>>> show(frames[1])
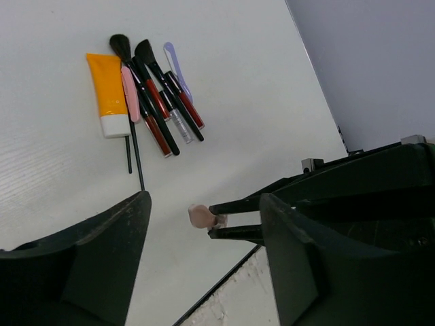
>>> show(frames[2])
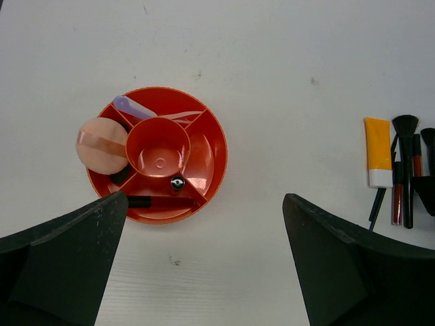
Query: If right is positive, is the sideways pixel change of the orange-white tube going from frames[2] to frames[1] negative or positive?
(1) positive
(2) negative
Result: 2
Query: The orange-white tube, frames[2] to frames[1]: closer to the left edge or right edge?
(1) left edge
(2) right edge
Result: 1
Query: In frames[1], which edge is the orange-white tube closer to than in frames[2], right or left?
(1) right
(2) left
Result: 2
